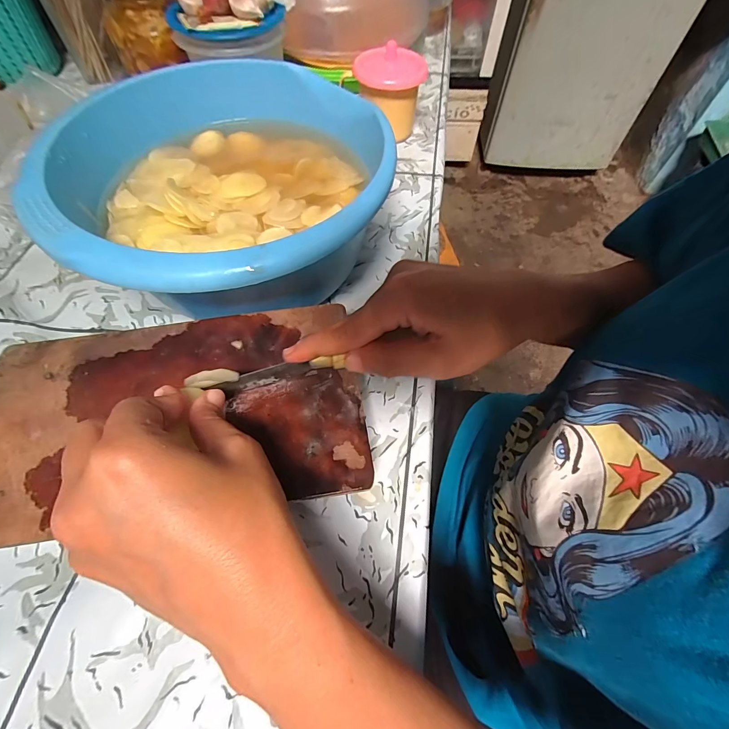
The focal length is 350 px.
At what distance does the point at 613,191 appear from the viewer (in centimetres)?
165.7

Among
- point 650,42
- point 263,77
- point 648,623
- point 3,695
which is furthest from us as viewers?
point 650,42

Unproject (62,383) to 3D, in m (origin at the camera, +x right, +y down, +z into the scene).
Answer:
(-0.203, 0.013, 0.230)

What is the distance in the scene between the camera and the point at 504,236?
4.868 ft

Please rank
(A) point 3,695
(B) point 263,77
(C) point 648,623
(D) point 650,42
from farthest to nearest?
1. (D) point 650,42
2. (B) point 263,77
3. (A) point 3,695
4. (C) point 648,623

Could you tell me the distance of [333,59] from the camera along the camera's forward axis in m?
0.458

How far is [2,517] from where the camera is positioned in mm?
187

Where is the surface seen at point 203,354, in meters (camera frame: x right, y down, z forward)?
(-0.112, -0.007, 0.242)

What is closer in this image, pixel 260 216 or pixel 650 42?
pixel 260 216

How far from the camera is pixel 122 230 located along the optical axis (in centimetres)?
26.0

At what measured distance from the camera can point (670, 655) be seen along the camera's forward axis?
12.4cm

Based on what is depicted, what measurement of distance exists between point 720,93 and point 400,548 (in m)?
1.935

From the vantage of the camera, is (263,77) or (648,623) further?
(263,77)

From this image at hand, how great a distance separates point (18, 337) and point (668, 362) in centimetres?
45.5

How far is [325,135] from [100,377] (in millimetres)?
281

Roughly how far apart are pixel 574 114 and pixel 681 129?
490 mm

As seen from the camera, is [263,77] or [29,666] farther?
[263,77]

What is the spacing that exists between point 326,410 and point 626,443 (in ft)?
0.548

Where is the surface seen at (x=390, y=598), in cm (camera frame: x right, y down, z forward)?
(1.5, 14.0, 20.6)

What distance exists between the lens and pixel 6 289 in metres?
0.316

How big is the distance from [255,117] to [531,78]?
4.779 feet

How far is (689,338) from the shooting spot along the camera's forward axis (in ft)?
0.557

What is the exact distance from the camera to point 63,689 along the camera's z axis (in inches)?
7.18
